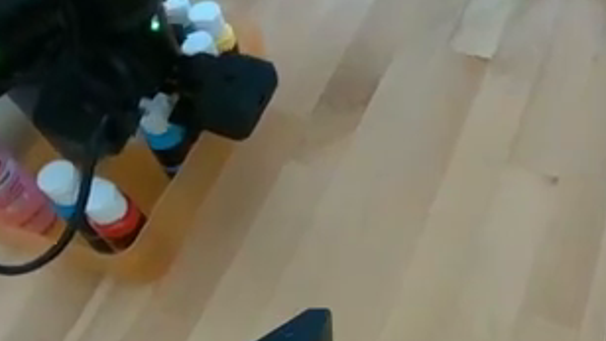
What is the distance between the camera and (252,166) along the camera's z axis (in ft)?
1.938

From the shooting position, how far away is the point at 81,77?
0.416 meters

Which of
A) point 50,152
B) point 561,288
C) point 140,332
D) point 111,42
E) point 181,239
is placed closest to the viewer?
point 111,42

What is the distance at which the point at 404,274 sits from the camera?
0.500 meters

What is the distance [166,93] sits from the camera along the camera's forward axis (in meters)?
0.478

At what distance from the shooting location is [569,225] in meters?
0.495

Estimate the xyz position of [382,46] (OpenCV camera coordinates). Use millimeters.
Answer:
(82, -124, 649)

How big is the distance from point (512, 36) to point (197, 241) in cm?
36.1

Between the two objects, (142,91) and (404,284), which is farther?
(404,284)

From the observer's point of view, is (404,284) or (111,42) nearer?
(111,42)

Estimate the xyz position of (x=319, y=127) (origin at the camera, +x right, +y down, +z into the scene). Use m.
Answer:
(0.018, -0.039, 0.603)

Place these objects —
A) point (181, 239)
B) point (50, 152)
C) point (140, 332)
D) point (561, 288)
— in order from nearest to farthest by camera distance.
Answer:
1. point (561, 288)
2. point (140, 332)
3. point (181, 239)
4. point (50, 152)

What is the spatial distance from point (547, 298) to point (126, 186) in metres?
0.379

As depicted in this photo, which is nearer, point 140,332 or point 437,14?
point 140,332

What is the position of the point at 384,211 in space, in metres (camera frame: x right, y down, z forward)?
(0.070, 0.035, 0.537)

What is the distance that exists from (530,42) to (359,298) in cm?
31.5

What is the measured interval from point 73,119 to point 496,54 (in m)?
0.389

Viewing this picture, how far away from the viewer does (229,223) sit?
0.560 m

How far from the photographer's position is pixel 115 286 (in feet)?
1.789

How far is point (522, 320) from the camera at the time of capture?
0.458 meters

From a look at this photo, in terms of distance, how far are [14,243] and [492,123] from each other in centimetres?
43.1

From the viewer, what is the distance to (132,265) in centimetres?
55.2

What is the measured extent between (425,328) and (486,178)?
0.481 feet
